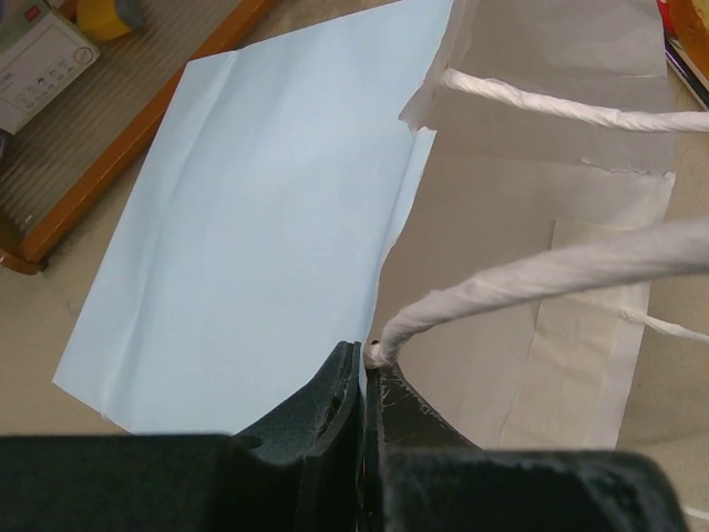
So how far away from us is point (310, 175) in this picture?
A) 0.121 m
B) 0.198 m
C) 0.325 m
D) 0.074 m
B)
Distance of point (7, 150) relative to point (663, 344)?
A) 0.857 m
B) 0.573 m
B)
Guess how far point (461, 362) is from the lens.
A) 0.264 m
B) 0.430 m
A)
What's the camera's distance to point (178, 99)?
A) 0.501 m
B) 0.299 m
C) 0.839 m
B)
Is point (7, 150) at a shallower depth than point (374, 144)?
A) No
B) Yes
A)
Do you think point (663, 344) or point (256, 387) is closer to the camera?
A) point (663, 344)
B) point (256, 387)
B)
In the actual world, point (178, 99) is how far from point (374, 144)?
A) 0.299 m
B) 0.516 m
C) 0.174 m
C)
